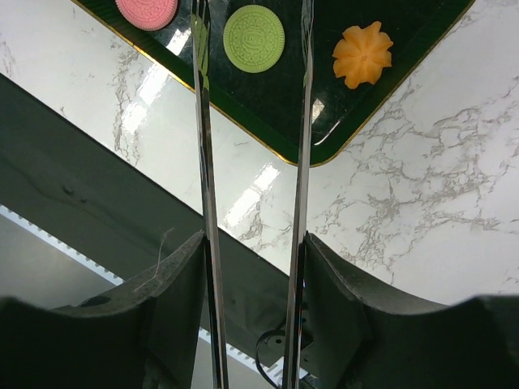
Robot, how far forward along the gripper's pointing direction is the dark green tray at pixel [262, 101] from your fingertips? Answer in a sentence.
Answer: The dark green tray at pixel [262, 101] lies ahead of the gripper tips, along the gripper axis, by 5.4 in.
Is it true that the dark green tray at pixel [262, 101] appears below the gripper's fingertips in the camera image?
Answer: No.
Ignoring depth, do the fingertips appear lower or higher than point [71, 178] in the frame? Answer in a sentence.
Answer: The fingertips are lower in the frame.
